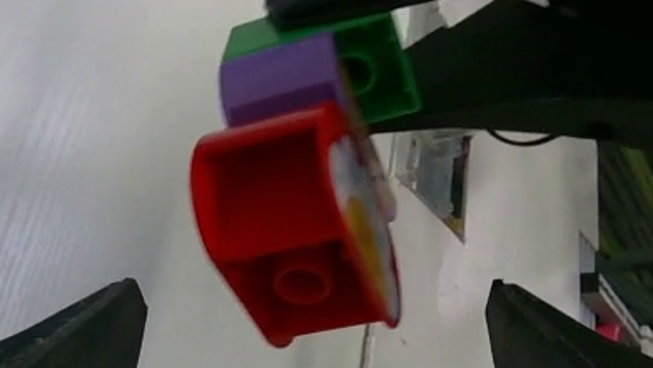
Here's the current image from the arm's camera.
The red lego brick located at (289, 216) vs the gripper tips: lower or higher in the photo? Higher
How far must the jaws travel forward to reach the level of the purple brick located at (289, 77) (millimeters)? 49mm
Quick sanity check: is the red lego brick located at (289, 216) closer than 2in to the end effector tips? Yep
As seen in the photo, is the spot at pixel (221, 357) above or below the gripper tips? Below
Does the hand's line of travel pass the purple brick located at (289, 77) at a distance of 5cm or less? Yep
